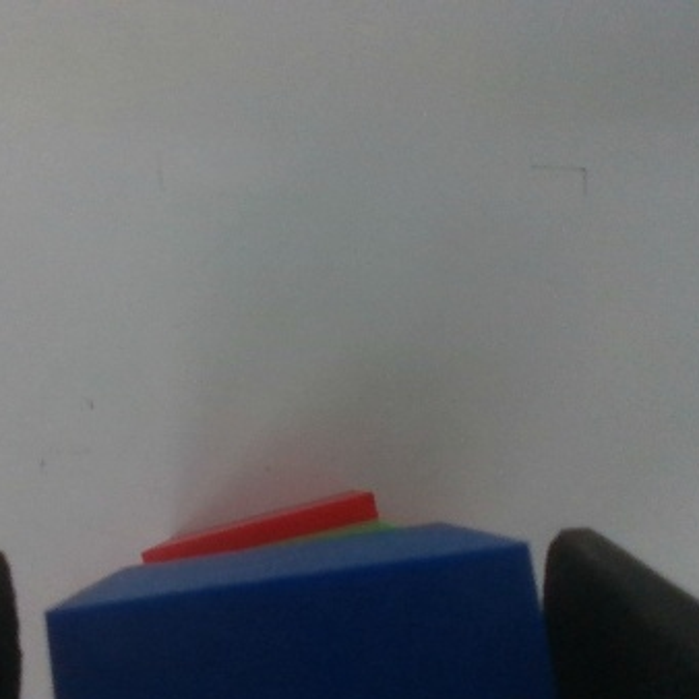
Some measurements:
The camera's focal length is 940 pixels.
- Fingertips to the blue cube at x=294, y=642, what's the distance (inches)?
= 1.0
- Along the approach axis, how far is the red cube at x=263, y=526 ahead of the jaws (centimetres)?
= 11.0
